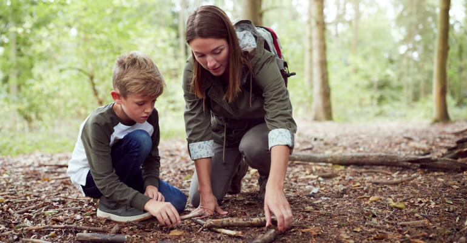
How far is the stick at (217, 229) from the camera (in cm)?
188.9
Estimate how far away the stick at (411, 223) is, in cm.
190.7
